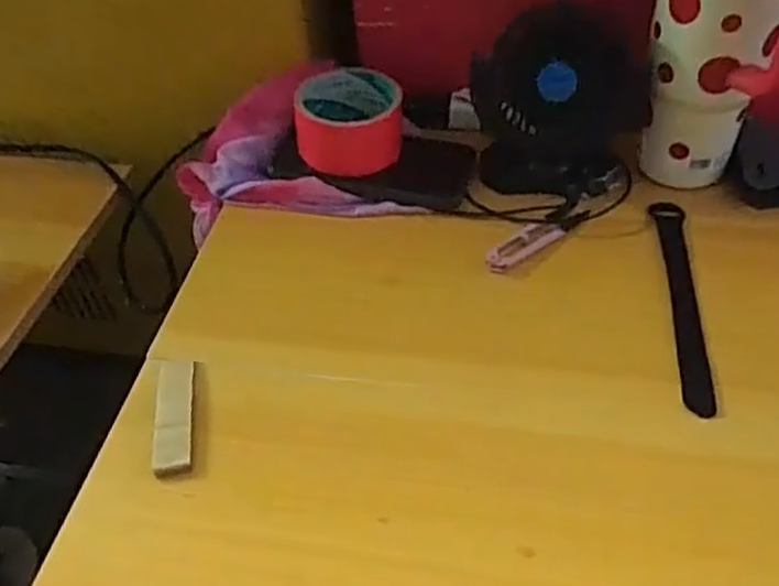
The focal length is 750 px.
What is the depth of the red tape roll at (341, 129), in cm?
60.8
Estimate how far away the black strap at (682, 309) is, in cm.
51.4
